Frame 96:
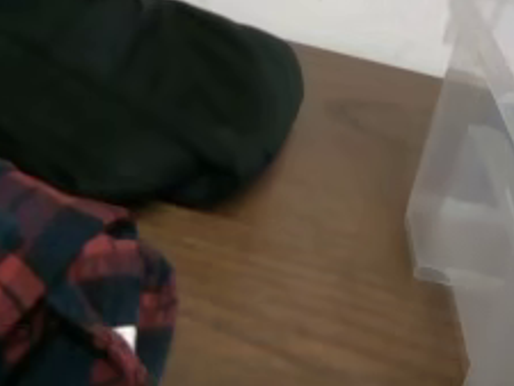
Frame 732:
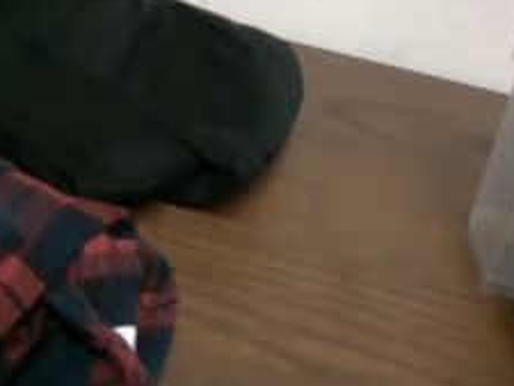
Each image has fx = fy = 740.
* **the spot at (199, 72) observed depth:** 433mm.
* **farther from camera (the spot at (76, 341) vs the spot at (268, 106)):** The spot at (268, 106).
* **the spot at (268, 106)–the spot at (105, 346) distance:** 217mm.
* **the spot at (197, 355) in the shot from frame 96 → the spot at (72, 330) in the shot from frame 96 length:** 83mm.
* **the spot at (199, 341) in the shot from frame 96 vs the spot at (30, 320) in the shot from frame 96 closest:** The spot at (30, 320) in the shot from frame 96.
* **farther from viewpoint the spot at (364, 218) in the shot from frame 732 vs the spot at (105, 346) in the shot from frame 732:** The spot at (364, 218) in the shot from frame 732.
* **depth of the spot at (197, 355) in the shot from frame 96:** 321mm.
